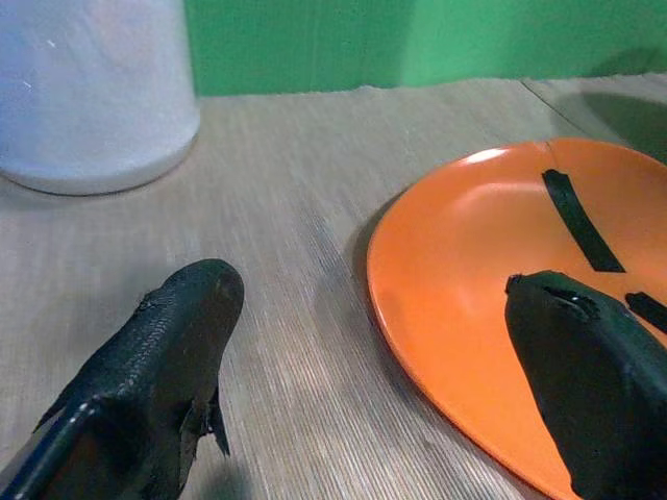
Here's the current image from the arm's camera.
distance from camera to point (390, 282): 0.186 m
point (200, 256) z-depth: 0.200 m
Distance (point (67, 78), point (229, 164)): 0.096 m
